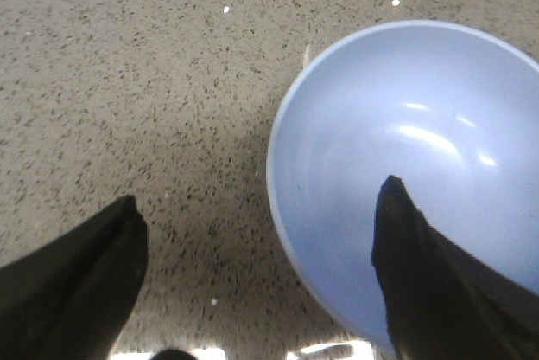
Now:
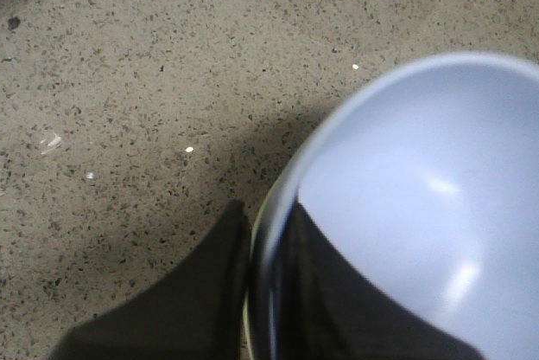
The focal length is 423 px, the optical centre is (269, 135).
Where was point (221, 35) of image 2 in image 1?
out of view
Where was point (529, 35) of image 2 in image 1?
out of view
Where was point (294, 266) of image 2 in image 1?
on the gripper
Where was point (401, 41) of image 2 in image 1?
out of view
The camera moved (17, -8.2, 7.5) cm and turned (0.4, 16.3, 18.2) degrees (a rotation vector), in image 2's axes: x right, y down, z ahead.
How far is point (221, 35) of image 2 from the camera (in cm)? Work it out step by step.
Match in image 1: out of view, so can't triangulate
Depth by eye ≈ 24.1 cm
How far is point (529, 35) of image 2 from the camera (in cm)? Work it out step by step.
Match in image 1: out of view, so can't triangulate
Depth by eye ≈ 28.5 cm
